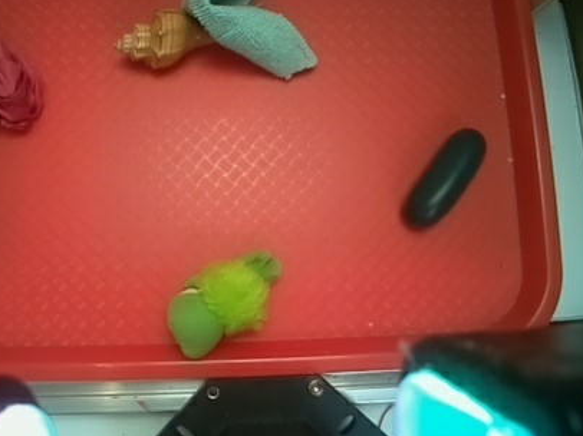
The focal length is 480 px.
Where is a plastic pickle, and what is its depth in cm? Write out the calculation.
Location: (444, 177)
Edge pixels: (412, 227), (478, 131)
Size in pixels = √((478 − 412)² + (227 − 131)²) = 116 px
True size ≈ 7.0 cm
Depth = focal length × true size / size in pixels = 480 × 7.0 / 116 = 29.0 cm
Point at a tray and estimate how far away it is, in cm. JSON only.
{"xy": [84, 321], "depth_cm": 28.2}
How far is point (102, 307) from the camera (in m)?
0.28
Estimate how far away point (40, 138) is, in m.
0.29
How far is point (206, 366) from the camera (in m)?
0.27
